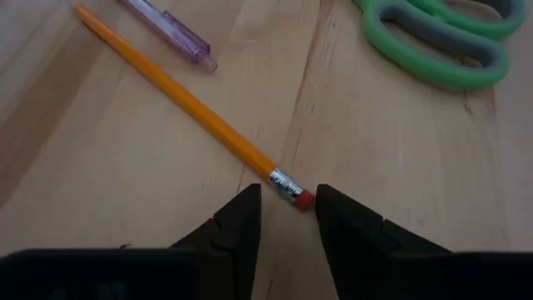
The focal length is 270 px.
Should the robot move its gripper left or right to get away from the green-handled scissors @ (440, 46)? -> left
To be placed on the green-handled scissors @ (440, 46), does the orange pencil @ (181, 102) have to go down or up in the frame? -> up
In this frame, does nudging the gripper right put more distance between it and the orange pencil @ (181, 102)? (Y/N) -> Y.
